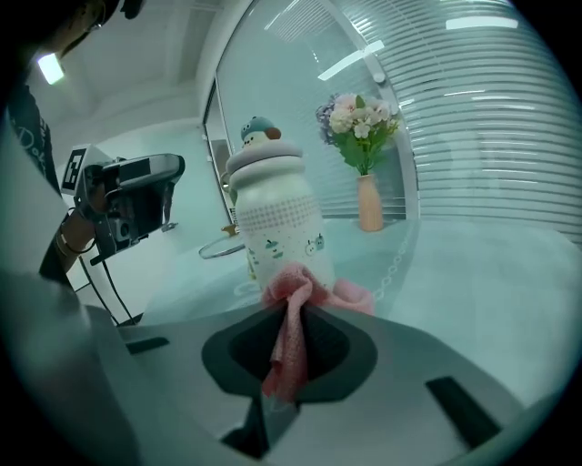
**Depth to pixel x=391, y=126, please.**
8.5 in

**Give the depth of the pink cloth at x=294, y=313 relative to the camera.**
3.8 in

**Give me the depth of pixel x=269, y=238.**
3.8 in

